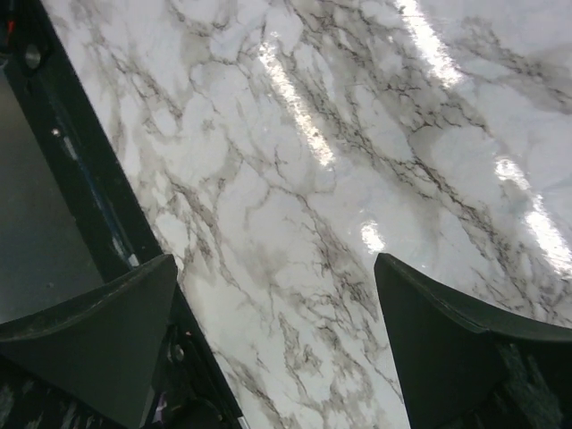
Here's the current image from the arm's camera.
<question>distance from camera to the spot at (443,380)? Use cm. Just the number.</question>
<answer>8.5</answer>
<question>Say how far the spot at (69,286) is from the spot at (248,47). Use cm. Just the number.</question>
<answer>44.0</answer>
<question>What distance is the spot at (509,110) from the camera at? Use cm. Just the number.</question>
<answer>24.5</answer>
